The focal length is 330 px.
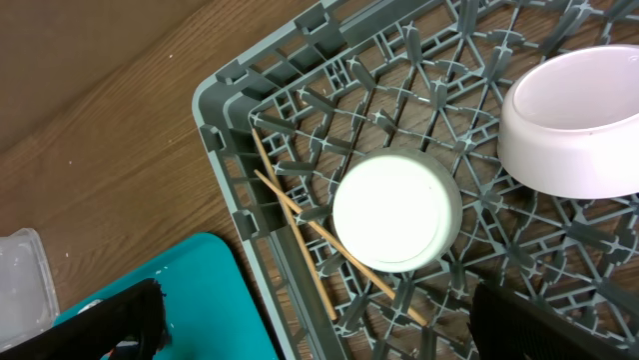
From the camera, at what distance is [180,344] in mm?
466

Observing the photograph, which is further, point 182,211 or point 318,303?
point 182,211

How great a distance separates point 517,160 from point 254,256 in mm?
236

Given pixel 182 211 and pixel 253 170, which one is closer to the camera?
pixel 253 170

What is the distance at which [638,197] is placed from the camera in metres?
0.273

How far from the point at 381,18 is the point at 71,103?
543 mm

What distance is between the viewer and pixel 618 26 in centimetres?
28.2

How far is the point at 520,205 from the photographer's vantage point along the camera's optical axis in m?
0.307

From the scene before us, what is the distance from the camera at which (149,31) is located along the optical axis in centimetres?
46.6

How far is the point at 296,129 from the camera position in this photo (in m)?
0.390

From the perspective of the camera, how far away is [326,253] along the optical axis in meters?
0.374

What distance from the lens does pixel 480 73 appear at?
12.25 inches

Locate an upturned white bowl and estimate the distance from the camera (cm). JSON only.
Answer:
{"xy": [396, 212], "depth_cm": 26.1}

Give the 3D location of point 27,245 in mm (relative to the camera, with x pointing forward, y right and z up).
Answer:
(589, -531, -123)

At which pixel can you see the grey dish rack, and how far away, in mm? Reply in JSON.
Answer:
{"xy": [225, 111], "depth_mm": 366}

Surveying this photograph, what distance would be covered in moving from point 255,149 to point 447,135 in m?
0.222

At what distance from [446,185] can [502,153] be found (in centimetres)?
5.1

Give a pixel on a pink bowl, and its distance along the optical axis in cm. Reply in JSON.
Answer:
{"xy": [574, 124], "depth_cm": 20.7}

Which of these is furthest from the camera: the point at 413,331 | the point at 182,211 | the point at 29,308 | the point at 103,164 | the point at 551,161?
the point at 29,308

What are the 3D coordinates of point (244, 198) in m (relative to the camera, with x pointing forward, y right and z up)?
(0.360, -0.080, -0.022)
